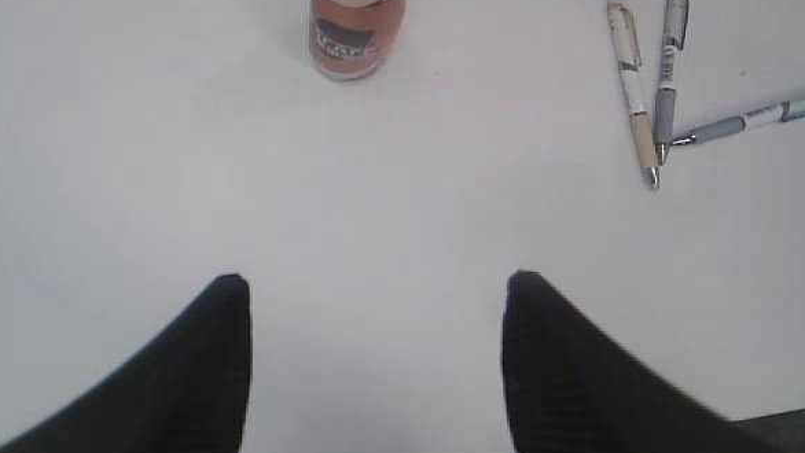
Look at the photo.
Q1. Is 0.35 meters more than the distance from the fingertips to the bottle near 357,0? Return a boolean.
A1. true

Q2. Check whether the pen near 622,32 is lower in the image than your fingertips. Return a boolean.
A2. false

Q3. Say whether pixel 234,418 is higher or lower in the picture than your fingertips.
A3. lower

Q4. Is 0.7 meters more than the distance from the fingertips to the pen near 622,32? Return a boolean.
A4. true

